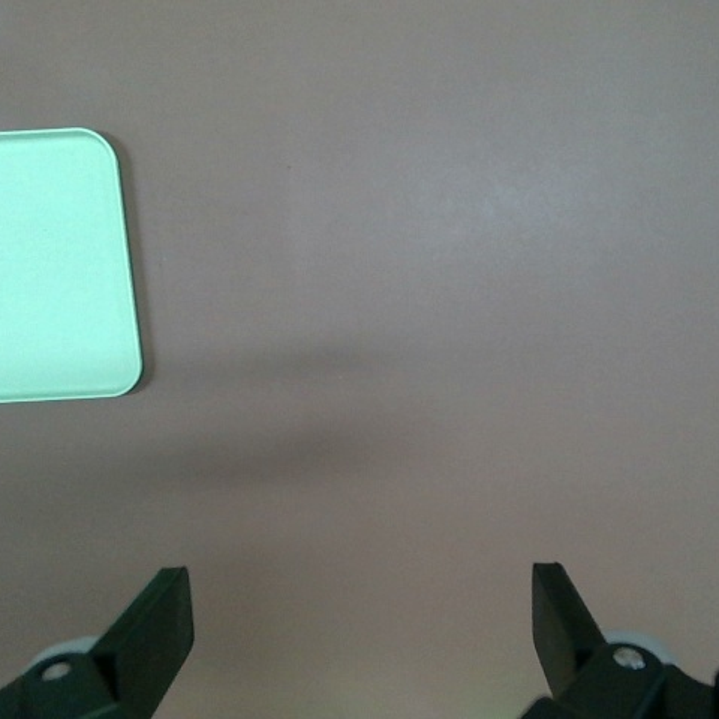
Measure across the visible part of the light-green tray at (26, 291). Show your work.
Real size ≈ 26.6 cm
Edge pixels: (17, 132), (30, 399)
Size in the image = √((30 − 17)² + (399 − 132)²) = 267 px
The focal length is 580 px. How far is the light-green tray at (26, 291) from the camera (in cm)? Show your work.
Distance from the camera = focal length × real size ÷ size in the image = 580 × 26.6 ÷ 267 = 57.8 cm
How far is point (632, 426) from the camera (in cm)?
61.0
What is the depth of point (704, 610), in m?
0.644
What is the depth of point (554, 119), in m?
0.560
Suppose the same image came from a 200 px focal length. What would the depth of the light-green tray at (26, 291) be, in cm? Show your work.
Distance from the camera = focal length × real size ÷ size in the image = 200 × 26.6 ÷ 267 = 19.9 cm
